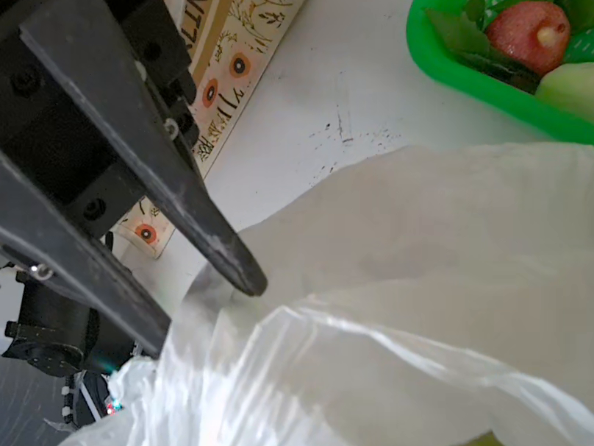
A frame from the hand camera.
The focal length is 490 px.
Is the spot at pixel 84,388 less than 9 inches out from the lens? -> no
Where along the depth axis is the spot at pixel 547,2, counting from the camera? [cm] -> 38 centimeters
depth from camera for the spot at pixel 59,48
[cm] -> 12 centimeters
